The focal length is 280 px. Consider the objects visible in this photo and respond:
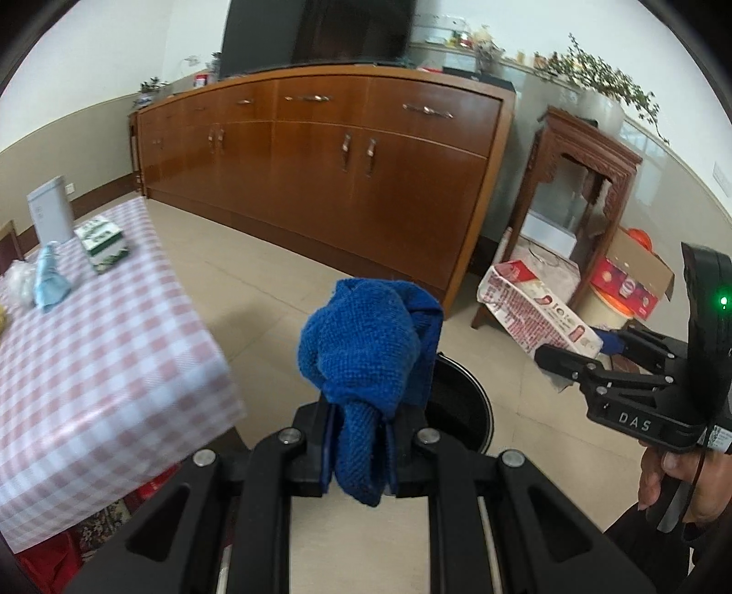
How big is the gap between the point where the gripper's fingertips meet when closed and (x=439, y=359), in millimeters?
393

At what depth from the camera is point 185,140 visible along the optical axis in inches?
43.06

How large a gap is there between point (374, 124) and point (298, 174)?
0.353m

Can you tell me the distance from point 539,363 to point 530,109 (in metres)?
1.124

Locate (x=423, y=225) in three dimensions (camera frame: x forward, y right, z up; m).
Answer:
(0.810, 0.199, 0.267)

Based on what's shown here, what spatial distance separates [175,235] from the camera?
3.998 ft

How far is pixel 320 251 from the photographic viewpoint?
1.082m

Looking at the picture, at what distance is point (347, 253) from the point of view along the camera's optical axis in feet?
3.365

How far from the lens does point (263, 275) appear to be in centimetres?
102.2

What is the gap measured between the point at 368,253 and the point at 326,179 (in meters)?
0.304

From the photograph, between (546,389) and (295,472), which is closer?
(295,472)

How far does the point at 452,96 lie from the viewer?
1.789 feet

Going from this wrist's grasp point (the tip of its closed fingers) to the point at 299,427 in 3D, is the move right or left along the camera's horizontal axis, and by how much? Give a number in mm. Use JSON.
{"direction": "left", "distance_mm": 18}

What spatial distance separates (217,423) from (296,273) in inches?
34.98

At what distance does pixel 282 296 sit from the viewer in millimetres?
941

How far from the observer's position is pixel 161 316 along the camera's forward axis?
0.197 meters

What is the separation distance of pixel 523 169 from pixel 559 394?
864 millimetres

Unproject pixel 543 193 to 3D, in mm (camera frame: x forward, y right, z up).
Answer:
(876, 748, 479)

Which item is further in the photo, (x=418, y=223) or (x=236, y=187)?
(x=236, y=187)

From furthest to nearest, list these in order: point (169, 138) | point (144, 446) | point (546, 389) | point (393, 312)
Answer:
point (169, 138) > point (546, 389) > point (144, 446) > point (393, 312)

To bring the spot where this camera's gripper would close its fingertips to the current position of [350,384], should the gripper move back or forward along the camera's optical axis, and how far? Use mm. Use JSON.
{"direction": "back", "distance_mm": 44}

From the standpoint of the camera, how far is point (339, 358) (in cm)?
9.1

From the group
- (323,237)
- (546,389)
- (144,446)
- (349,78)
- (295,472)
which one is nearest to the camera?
(295,472)

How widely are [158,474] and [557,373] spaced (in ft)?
1.107

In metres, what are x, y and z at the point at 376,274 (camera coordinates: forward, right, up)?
(1.013, 0.066, 0.136)

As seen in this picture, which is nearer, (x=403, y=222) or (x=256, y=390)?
(x=256, y=390)

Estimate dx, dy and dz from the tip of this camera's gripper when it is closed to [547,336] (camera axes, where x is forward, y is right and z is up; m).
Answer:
(0.036, 0.136, 0.017)
